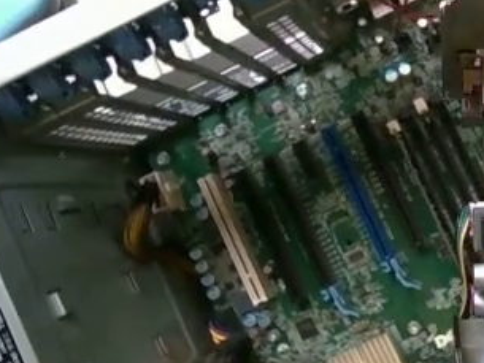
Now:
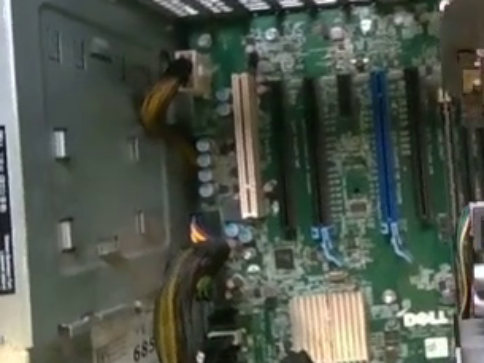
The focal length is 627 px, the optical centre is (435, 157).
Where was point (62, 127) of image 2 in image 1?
[55, 288]
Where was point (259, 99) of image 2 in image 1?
[231, 192]
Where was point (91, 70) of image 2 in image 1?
[64, 226]
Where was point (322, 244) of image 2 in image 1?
[335, 303]
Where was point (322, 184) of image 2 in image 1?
[316, 248]
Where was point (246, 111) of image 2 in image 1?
[223, 208]
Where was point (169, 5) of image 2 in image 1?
[117, 140]
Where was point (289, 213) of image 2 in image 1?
[296, 285]
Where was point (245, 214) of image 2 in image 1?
[256, 302]
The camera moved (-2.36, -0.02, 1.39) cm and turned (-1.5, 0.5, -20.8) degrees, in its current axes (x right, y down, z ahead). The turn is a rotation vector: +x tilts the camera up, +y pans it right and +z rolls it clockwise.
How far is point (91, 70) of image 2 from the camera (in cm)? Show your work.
Same point in image 1: (64, 226)
Lens distortion: small
Without the rotation = (64, 226) rotated by (1.5, -0.5, 20.8) degrees = (59, 72)
Disparity in x = 59 − 91 = -32 px
Pixels from centre = 59 − 435 = -376 px
Depth = (focal length × move right − pixels from centre × move ahead) ÷ disparity = (627 × (-2.36) − (-376) × 1.39) ÷ (-32) = (-1479.72 − (-522.64)) ÷ (-32) = -957.08 ÷ (-32) = 29.9 cm
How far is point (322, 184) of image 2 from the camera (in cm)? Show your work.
Same point in image 1: (316, 248)
Lens distortion: small
Without the rotation = (316, 248) rotated by (1.5, -0.5, 20.8) degrees = (289, 183)
Disparity in x = 289 − 322 = -33 px
Pixels from centre = 289 − 435 = -146 px
Depth = (focal length × move right − pixels from centre × move ahead) ÷ disparity = (627 × (-2.36) − (-146) × 1.39) ÷ (-33) = (-1479.72 − (-202.94)) ÷ (-33) = -1276.78 ÷ (-33) = 38.7 cm
